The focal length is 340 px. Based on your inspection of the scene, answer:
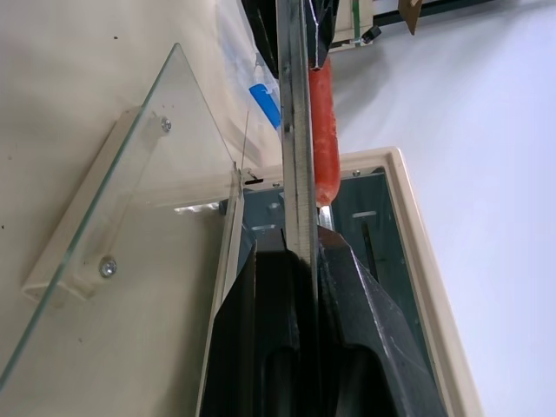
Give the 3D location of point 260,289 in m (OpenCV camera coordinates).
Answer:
(-0.002, 0.015, 0.062)

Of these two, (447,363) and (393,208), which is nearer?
(447,363)

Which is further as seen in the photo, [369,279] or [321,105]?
[321,105]

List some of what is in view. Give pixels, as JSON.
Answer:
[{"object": "white bar handle", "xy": [73, 261]}]

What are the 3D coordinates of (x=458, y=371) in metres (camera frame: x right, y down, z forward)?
(0.110, 0.097, 0.202)

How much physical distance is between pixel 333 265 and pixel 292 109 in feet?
0.114

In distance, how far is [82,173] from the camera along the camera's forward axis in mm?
191

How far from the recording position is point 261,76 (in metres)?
0.647

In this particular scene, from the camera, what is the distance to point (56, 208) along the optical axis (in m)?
0.169

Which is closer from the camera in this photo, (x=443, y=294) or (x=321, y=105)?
(x=321, y=105)

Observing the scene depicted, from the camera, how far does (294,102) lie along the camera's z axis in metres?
0.075

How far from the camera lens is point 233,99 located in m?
0.496

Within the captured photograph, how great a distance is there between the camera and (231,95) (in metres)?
0.490

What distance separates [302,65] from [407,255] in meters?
0.220

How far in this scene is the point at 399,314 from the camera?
6.4 cm

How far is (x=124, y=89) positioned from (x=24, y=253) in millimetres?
138

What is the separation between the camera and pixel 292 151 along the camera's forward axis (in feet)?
0.248

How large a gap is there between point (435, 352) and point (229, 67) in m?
0.442
